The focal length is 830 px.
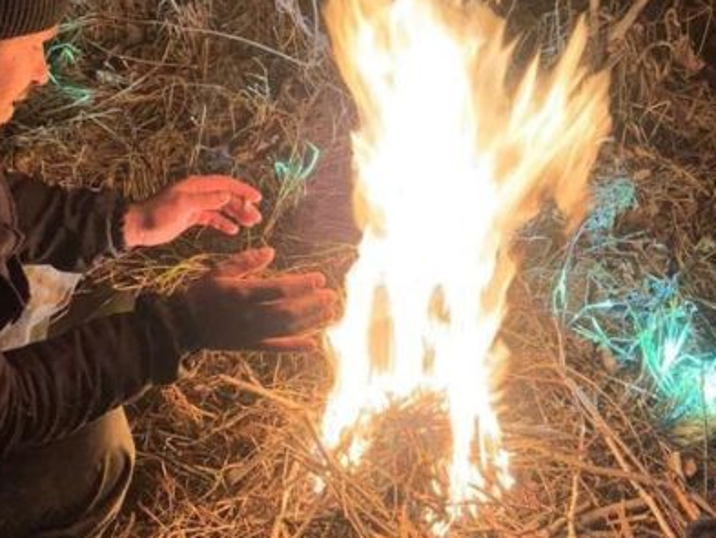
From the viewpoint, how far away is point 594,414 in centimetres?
320

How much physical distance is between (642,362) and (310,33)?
2367mm

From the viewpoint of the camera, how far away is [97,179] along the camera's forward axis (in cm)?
403

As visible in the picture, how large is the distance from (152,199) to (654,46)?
2.83 metres

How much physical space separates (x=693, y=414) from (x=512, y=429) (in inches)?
29.6

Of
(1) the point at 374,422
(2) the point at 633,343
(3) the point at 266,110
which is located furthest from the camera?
(3) the point at 266,110

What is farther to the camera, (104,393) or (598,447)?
(598,447)

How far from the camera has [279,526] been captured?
9.49ft

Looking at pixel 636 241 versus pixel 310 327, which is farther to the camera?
pixel 636 241

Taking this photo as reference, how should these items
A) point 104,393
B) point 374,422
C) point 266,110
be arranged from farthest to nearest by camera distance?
point 266,110 → point 374,422 → point 104,393

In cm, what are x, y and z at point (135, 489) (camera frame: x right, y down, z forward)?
(-80, 79, 309)

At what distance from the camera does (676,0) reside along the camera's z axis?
14.2 ft

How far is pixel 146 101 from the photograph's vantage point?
431cm

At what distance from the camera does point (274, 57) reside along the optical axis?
4562 mm

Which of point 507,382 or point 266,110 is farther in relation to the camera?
point 266,110

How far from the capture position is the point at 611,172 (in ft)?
13.1

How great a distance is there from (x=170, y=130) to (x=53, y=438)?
2204mm

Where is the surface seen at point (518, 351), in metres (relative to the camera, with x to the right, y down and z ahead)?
(0.68, 0.35, 3.48)

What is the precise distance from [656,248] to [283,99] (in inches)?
79.3

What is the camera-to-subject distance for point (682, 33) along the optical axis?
4439mm

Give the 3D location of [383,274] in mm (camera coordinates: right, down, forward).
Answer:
(94, 19, 3004)

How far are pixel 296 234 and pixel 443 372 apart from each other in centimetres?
117

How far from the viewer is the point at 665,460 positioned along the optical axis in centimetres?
309
